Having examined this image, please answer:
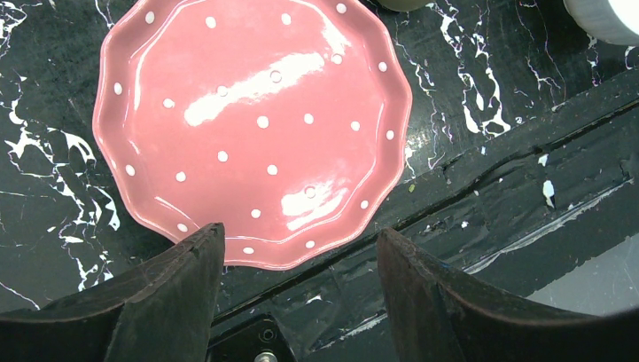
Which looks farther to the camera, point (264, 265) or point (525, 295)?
point (525, 295)

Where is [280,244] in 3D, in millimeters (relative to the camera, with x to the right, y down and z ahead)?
(-26, 42, 253)

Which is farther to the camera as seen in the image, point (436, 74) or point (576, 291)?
point (576, 291)

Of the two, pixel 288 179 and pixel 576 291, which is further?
pixel 576 291

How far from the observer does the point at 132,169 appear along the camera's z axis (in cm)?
22.4

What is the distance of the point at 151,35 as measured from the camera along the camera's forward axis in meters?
0.227

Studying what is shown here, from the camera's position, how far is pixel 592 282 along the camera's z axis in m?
0.385

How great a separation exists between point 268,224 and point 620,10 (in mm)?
294

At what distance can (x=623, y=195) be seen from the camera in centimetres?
38.2

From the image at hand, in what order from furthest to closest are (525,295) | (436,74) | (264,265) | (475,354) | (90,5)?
(525,295)
(436,74)
(90,5)
(264,265)
(475,354)

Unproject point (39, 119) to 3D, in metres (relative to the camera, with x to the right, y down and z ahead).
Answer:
(-0.200, -0.044, 0.264)

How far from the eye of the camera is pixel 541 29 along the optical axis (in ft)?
1.129

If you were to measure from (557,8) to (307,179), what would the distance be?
0.280m

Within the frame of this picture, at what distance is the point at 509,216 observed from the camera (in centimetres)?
35.9

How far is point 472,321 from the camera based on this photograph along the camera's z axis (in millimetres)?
67

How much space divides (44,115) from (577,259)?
1.569 ft

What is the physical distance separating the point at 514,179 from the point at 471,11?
15.3 cm

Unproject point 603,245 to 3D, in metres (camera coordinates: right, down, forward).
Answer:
(0.280, 0.063, 0.382)

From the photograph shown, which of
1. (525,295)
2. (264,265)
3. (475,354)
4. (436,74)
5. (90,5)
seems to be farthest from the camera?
(525,295)

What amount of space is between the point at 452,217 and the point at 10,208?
0.354 m

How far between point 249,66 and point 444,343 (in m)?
0.211

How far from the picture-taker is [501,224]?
358 millimetres

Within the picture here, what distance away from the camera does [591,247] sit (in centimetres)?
38.0
